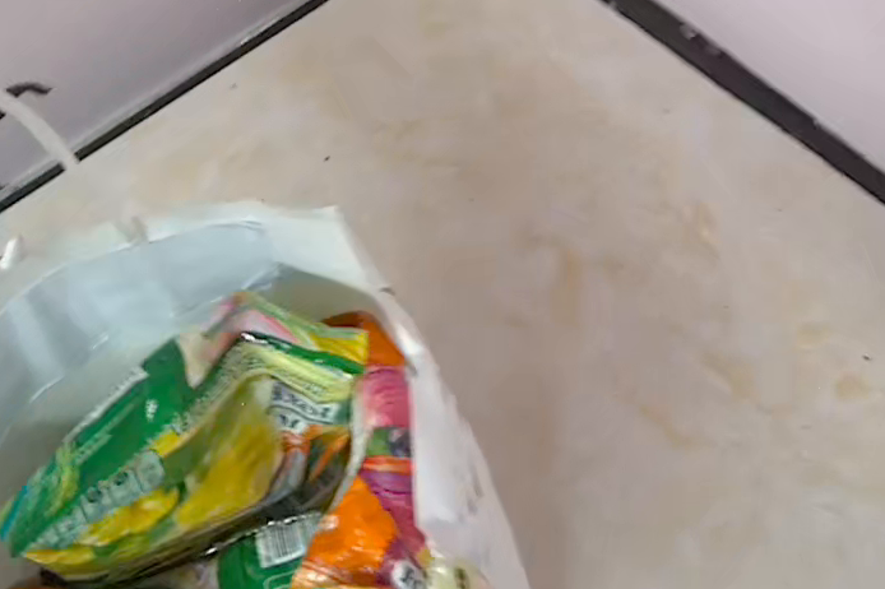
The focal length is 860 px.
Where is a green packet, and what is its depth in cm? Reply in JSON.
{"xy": [211, 450], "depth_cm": 30.8}
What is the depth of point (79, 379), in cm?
31.0
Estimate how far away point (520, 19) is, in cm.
70.1
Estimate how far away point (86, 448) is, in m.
0.303
